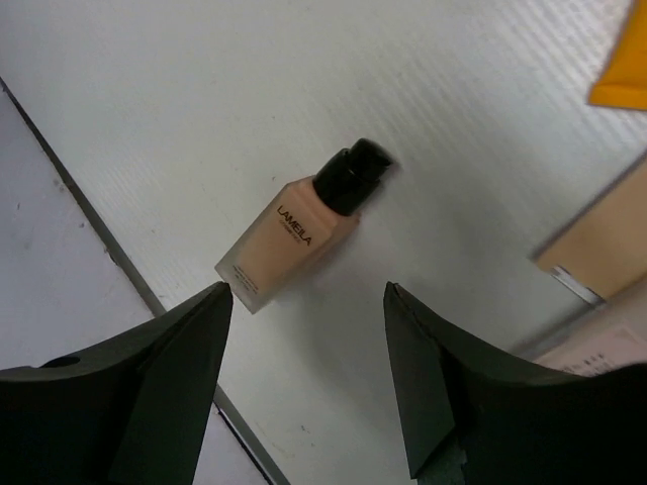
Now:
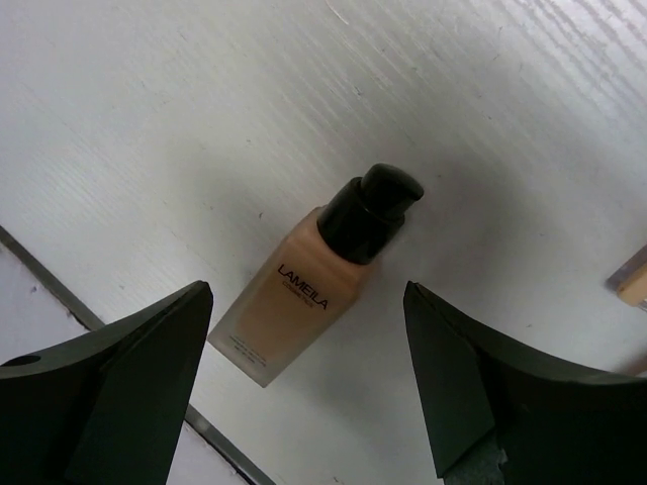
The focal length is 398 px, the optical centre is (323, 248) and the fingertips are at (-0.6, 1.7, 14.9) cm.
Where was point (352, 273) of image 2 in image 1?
[333, 219]
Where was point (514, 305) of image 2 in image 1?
[461, 269]
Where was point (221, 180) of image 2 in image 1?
[248, 147]
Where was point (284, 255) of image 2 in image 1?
[284, 198]
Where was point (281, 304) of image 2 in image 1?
[276, 239]
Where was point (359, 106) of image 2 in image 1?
[358, 97]
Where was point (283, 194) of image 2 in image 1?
[293, 162]
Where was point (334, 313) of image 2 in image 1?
[314, 249]
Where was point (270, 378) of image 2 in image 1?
[259, 305]
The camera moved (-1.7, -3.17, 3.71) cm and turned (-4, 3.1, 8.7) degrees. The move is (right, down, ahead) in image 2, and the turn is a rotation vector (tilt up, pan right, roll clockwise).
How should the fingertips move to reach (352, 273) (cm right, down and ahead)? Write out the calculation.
Match in image 1: (333, 219)
Lens distortion: small
Without the rotation = (333, 219) rotated by (4, -3.1, -8.7) degrees = (305, 191)
Parallax in y = 191 − 273 = -82 px
Pixels from centre = 191 − 248 = -57 px
Depth = (focal length × move down − pixels from centre × move ahead) / parallax = (398 × (-3.17) − (-57) × 3.71) / (-82) = (-1261.66 − (-211.47)) / (-82) = -1050.19 / (-82) = 12.8 cm
Right of the camera = (x − centre x) × depth / focal length = (352 − 323) × 12.8 / 398 = 0.9 cm
Down from the camera = (y − centre y) × depth / focal length = (273 − 248) × 12.8 / 398 = 0.8 cm
Offset = (right, down, depth) − fingertips = (0.9, 0.8, 12.8) − (-0.6, 1.7, 14.9) = (1.5, -0.9, -2.1) cm
Would closing now pinch that exact spot? no
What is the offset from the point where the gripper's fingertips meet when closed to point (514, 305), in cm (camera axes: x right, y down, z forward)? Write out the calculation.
Match in image 1: (461, 269)
Lens distortion: small
Without the rotation = (461, 269) rotated by (4, -3.1, -8.7) degrees = (437, 222)
Parallax in y = 222 − 305 = -83 px
Pixels from centre = 222 − 248 = -26 px
Depth = (focal length × move down − pixels from centre × move ahead) / parallax = (398 × (-3.17) − (-26) × 3.71) / (-83) = (-1261.66 − (-96.46)) / (-83) = -1165.2 / (-83) = 14.0 cm
Right of the camera = (x − centre x) × depth / focal length = (514 − 323) × 14.0 / 398 = 6.7 cm
Down from the camera = (y − centre y) × depth / focal length = (305 − 248) × 14.0 / 398 = 2.0 cm
Offset = (right, down, depth) − fingertips = (6.7, 2.0, 14.0) − (-0.6, 1.7, 14.9) = (7.3, 0.3, -0.9) cm
Would closing now pinch that exact spot? no
